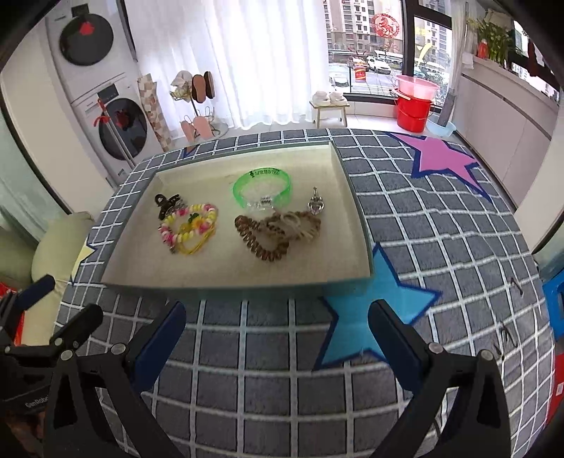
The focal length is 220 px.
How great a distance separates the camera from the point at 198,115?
154.9 cm

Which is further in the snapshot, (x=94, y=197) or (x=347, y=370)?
(x=94, y=197)

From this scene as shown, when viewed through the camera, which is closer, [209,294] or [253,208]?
[209,294]

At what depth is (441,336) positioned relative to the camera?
0.137 m

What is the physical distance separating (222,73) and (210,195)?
1647 mm

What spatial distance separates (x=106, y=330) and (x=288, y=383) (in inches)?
8.61

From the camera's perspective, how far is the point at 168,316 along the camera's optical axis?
85 mm

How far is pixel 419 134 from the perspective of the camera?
134.9 cm

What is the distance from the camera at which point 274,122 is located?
5.455 feet

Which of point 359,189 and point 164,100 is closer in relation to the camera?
point 359,189

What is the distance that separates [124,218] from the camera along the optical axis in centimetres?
30.6

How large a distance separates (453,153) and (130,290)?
0.555m

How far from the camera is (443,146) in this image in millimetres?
302

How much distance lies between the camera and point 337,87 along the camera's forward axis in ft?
4.820

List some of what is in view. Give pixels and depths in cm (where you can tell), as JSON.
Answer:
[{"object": "tray", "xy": [243, 282]}, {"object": "small silver pendant", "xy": [316, 204], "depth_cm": 24.4}, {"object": "green bangle", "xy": [263, 187]}, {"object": "checked cloth", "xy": [268, 388], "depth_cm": 14.3}, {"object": "beaded bracelets", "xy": [189, 229]}, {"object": "brown coiled ties", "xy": [271, 236]}]

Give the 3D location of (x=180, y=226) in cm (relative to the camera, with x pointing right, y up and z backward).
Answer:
(-11.6, 1.7, -24.5)

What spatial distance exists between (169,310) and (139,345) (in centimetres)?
2.7

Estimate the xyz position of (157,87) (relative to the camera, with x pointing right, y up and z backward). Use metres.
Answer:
(-1.038, 1.336, -1.321)
